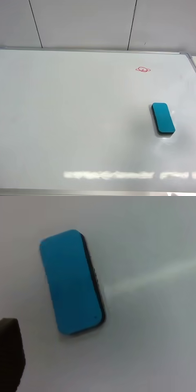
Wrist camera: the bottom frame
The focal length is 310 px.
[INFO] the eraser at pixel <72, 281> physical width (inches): 2.2
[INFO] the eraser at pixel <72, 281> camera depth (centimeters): 36.8
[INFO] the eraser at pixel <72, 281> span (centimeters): 12.5
